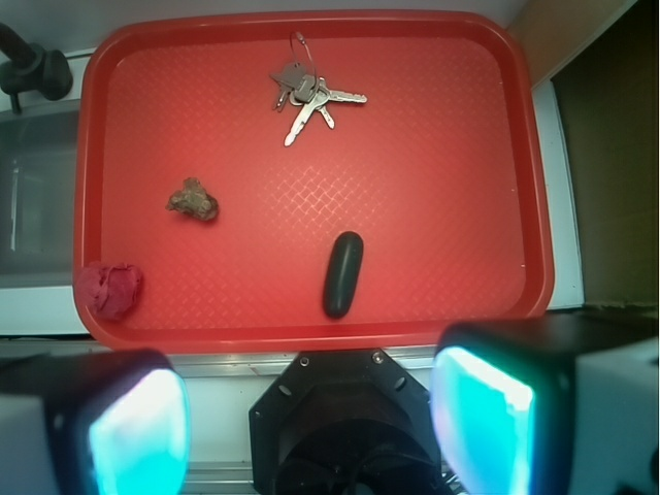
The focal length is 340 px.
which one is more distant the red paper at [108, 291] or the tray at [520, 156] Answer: the tray
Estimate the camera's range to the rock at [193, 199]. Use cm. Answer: 26.8 cm
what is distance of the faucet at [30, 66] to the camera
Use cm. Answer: 28.3 cm
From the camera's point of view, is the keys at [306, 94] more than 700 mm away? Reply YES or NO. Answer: NO
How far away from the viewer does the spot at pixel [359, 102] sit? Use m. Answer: 0.301 m
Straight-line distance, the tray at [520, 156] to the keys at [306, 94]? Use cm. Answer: 19.9 cm
